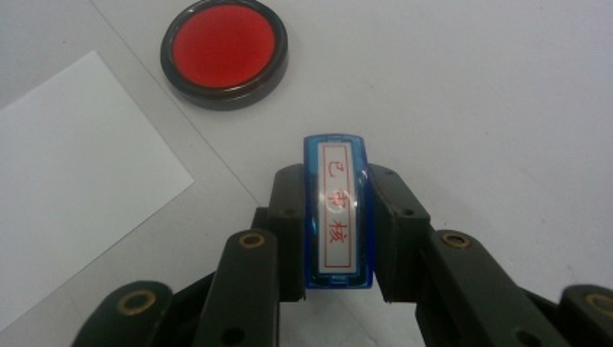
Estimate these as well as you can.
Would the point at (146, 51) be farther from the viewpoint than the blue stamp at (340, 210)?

yes

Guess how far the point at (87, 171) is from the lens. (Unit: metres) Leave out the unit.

0.160

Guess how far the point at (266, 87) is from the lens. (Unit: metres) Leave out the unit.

0.164

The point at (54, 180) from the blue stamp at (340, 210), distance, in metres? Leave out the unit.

0.155

